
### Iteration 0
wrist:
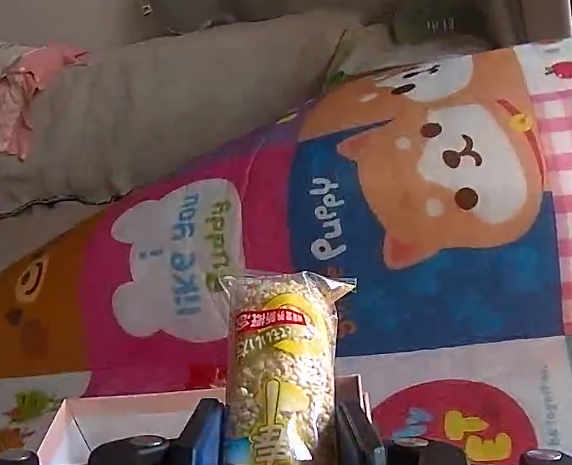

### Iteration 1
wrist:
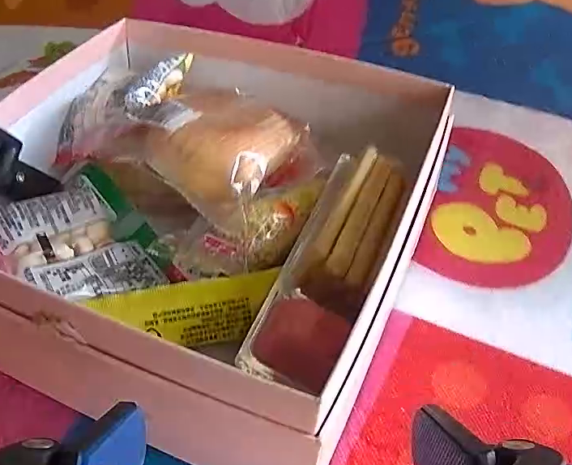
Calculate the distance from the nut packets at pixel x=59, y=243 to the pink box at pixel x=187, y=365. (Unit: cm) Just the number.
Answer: 11.2
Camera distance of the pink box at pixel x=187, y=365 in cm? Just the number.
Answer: 15.1
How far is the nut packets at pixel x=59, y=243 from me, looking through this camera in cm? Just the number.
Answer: 23.5
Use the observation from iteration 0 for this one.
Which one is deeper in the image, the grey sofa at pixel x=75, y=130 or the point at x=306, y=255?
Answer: grey sofa at pixel x=75, y=130
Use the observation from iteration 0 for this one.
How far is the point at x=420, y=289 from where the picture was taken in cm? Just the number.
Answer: 43.6
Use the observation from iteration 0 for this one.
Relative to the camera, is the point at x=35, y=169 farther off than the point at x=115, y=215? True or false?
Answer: True
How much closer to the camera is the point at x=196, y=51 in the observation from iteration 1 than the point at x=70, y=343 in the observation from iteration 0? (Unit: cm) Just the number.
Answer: 19.1
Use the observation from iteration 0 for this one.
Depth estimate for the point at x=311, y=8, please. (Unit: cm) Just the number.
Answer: 114.7
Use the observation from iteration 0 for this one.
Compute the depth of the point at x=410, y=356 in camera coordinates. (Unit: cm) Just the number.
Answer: 43.6
